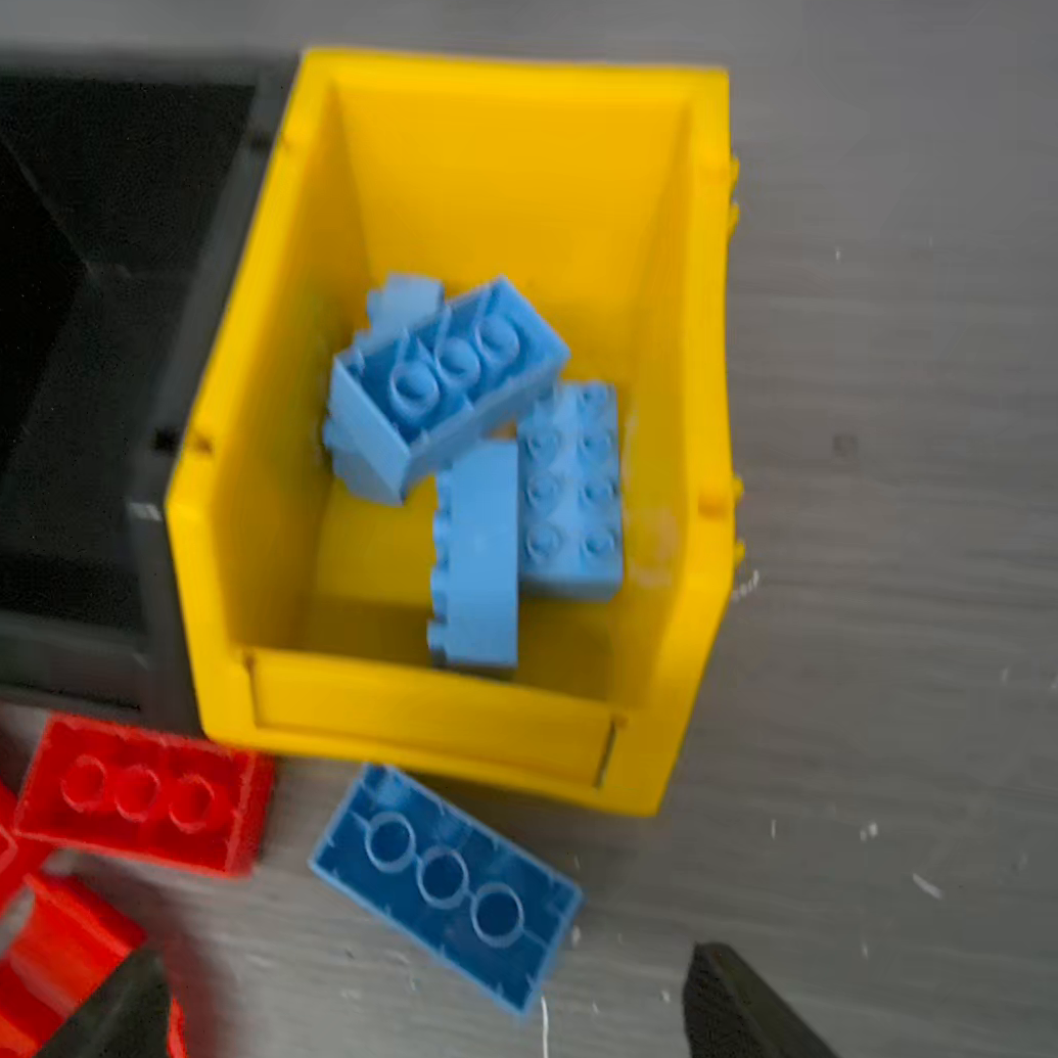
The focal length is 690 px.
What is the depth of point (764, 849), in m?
0.193
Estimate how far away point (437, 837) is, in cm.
18.4
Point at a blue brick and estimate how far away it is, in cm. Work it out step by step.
Pixel: (410, 856)
Edge pixels: (336, 812), (555, 955)
Size in the image = √((555 − 336)² + (955 − 812)²) = 262 px
Real size ≈ 6.4 cm
Depth = focal length × real size / size in the image = 690 × 6.4 / 262 = 16.9 cm
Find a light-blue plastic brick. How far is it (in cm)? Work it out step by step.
Pixel: (424, 392)
Edge pixels: (399, 333), (476, 441)
Size in the image = √((476 − 399)² + (441 − 333)²) = 133 px
Real size ≈ 3.5 cm
Depth = focal length × real size / size in the image = 690 × 3.5 / 133 = 18.2 cm
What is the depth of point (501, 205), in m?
0.220
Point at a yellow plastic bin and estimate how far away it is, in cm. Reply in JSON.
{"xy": [553, 175], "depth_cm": 20.7}
